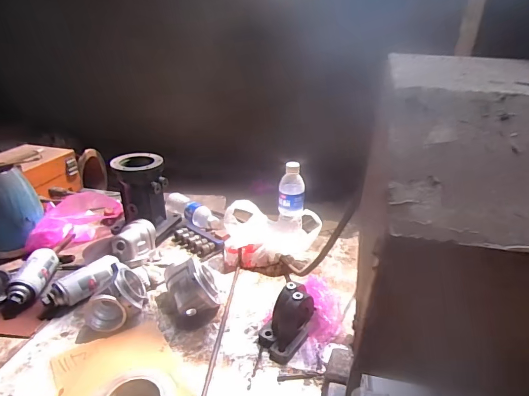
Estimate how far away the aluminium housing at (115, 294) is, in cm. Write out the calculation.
Edge pixels: (133, 269), (91, 330)
True span ≈ 14.8 cm
Span in pixels = √((133 − 91)² + (330 − 269)²) = 74 px
Focal length ≈ 370 px
Distance from the camera = focal length × true span ÷ span in pixels = 370 × 14.8 ÷ 74 = 74.0 cm
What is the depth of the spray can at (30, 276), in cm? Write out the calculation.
Edge pixels: (50, 248), (15, 302)
True span ≈ 14.1 cm
Span in pixels = √((50 − 15)² + (302 − 248)²) = 64 px
Distance from the camera = focal length × true span ÷ span in pixels = 370 × 14.1 ÷ 64 = 81.5 cm
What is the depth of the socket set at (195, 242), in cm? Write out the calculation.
Edge pixels: (176, 228), (220, 253)
True span ≈ 13.8 cm
Span in pixels = √((220 − 176)² + (253 − 228)²) = 51 px
Distance from the camera = focal length × true span ÷ span in pixels = 370 × 13.8 ÷ 51 = 100.1 cm
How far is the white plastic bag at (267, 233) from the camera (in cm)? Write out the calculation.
Edge pixels: (223, 224), (322, 224)
True span ≈ 24.4 cm
Span in pixels = 322 − 223 = 99 px
Distance from the camera = focal length × true span ÷ span in pixels = 370 × 24.4 ÷ 99 = 91.2 cm
